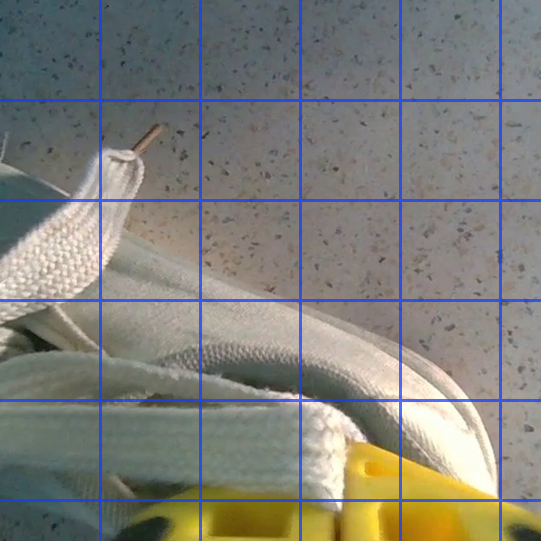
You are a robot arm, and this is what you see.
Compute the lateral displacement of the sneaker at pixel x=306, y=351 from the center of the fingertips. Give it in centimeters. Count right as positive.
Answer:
-0.8
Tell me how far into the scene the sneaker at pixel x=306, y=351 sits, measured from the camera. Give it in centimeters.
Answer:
11.8
